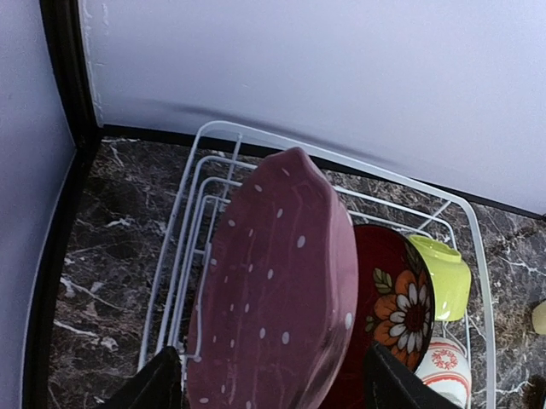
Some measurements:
Operator: If the camera had to dodge the yellow mug at (x=450, y=272), which way should it dodge, right or left?
A. left B. right
Robot: A. left
Operator: Would turning the camera left swing it away from or toward the yellow mug at (x=450, y=272)?
A. toward B. away from
Robot: B. away from
Operator: Sliding the camera sideways to centre the plate at (x=395, y=310), which way should it move, right or left?
A. right B. left
Robot: A. right
